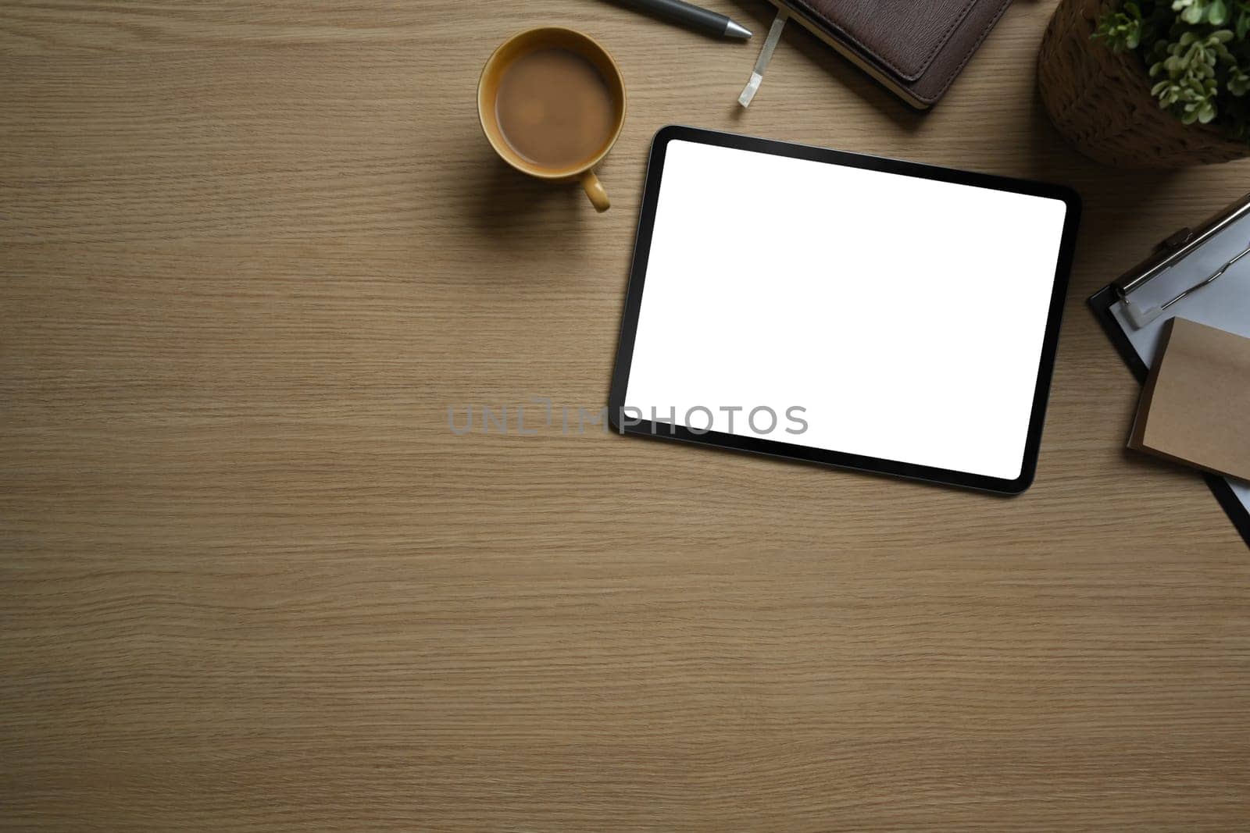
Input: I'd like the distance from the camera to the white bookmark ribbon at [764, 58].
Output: Approximately 57.4 cm.
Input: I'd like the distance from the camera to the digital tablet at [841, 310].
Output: Approximately 57.4 cm.
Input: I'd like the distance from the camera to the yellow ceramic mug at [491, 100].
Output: Approximately 54.6 cm.
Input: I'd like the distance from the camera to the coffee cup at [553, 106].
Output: Approximately 55.2 cm.
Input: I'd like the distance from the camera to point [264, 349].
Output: Approximately 59.2 cm.
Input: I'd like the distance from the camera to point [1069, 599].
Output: Approximately 58.0 cm.
